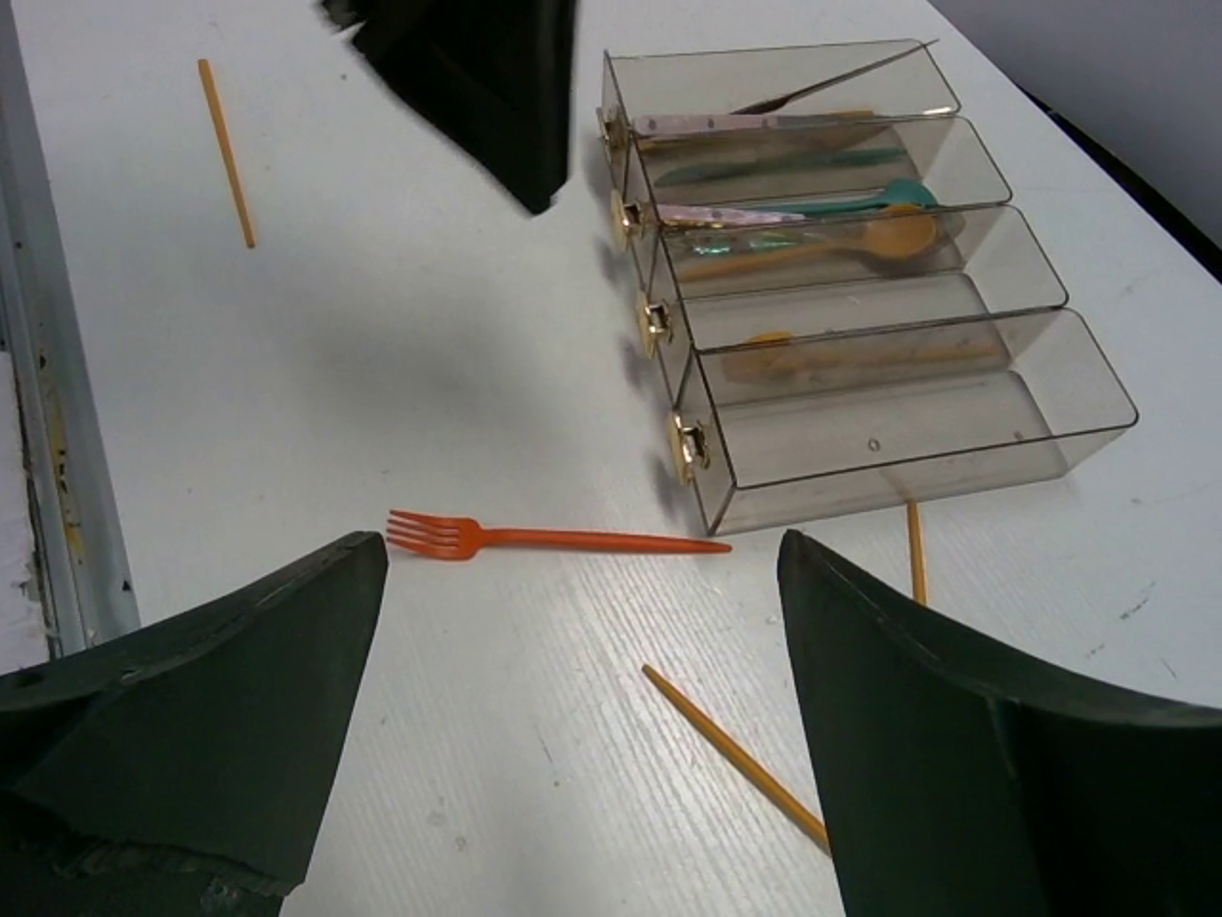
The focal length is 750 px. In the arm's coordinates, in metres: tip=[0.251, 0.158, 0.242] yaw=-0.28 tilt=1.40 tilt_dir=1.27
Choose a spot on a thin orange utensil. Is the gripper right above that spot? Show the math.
Thin orange utensil: at (434, 535)
Where the gripper would land: (557, 743)
Gap right in the picture ~ -0.068 m
Gap up in the picture ~ 0.101 m
Picture right, in the arm's axes = (cos(yaw), sin(yaw)) = (cos(-0.28), sin(-0.28)) = (0.961, -0.276)
Picture up, in the arm's axes = (-sin(yaw), cos(yaw)) = (0.276, 0.961)
Move = gap right * picture right + gap up * picture up = -0.068 * (0.961, -0.276) + 0.101 * (0.276, 0.961) = (-0.037, 0.116) m
Target = tip + move = (0.251, 0.158) + (-0.037, 0.116) = (0.214, 0.274) m
Length of the move = sqrt((-0.037)**2 + 0.116**2) = 0.122 m
Lined up (within 0.02 m)? 0.122 >= 0.02, so no
